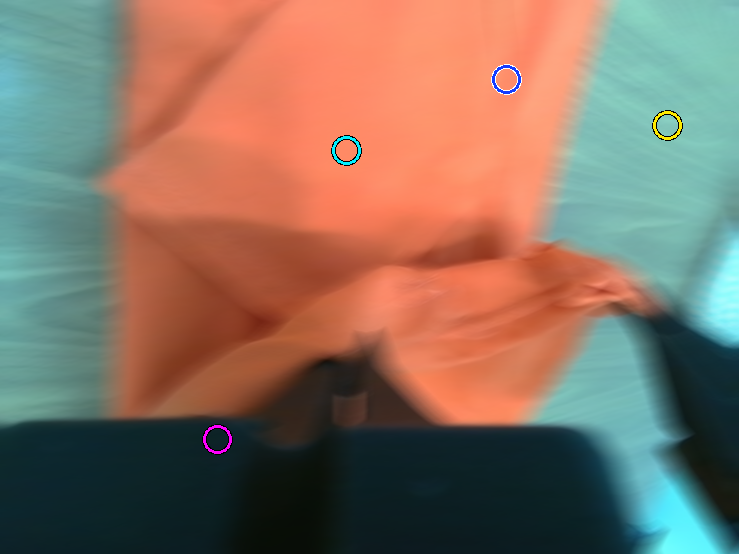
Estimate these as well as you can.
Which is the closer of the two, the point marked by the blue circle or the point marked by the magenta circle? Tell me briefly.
The point marked by the magenta circle is closest.
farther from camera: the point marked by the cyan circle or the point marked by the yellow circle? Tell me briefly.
the point marked by the yellow circle
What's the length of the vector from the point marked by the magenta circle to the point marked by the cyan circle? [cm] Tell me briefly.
Just about 17.3cm.
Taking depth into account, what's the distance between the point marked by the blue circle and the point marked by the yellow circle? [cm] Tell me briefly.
About 19.1cm.
